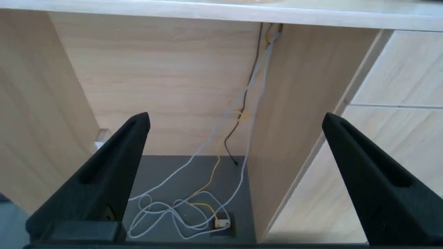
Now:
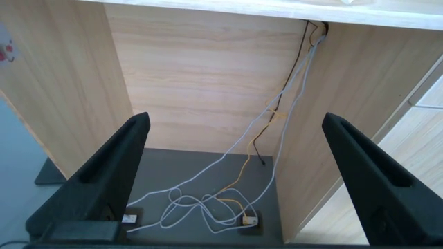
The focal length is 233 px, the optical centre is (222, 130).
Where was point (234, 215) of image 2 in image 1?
[206, 219]
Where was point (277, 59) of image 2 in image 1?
[237, 58]
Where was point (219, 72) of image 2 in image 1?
[179, 74]
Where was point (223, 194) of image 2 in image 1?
[195, 197]
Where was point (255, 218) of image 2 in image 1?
[228, 220]
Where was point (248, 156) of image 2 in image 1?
[217, 157]
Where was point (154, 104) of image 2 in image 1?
[116, 110]
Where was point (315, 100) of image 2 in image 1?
[275, 99]
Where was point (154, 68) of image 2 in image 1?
[110, 72]
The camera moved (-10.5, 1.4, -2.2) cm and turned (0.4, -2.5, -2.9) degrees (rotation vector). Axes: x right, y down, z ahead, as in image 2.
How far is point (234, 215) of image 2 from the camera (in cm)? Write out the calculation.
In image 1: (206, 219)
Lens distortion: small
Without the rotation = (206, 219) rotated by (-0.4, 2.5, 2.9) degrees = (212, 220)
Parallax in x = 212 - 234 = -22 px
Pixels from centre = 212 - 222 = -10 px
Depth = (focal length * move right - pixels from centre * move ahead) / parallax = (233 * (-10.5) - (-10) * (-2.2)) / (-22) = (-2446.5 - 22) / (-22) = -2468.5 / (-22) = 112.2 cm
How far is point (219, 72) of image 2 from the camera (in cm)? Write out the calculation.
In image 1: (179, 74)
Lens distortion: small
Without the rotation = (179, 74) rotated by (-0.4, 2.5, 2.9) degrees = (192, 74)
Parallax in x = 192 - 219 = -27 px
Pixels from centre = 192 - 222 = -30 px
Depth = (focal length * move right - pixels from centre * move ahead) / parallax = (233 * (-10.5) - (-30) * (-2.2)) / (-27) = (-2446.5 - 66) / (-27) = -2512.5 / (-27) = 93.1 cm
